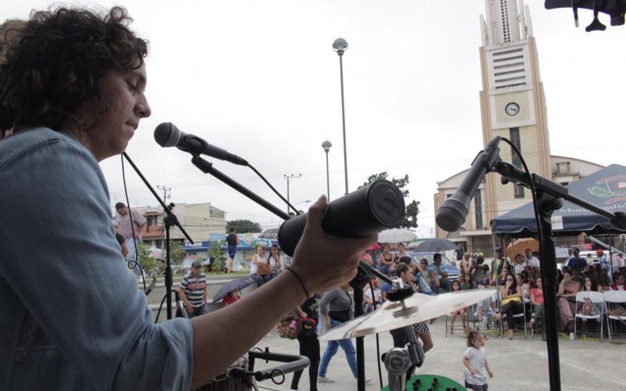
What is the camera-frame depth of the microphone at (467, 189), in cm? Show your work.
Opposite edges: (500, 137), (436, 224)
Physical span across the view ≈ 43.4 cm
Span in the image = √((500 - 436)² + (224 - 137)²) = 108 px
Focal length ≈ 450 px
Distance = focal length × physical span / span in the image = 450 × 43.4 / 108 = 180.8 cm
